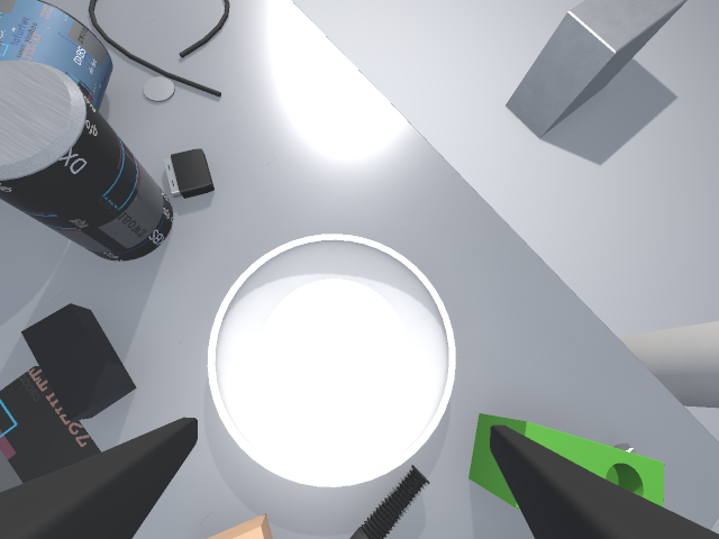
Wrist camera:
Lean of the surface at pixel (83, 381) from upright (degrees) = 90
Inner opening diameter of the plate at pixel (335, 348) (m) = 0.159
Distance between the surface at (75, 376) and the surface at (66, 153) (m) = 0.139
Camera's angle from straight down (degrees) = 18
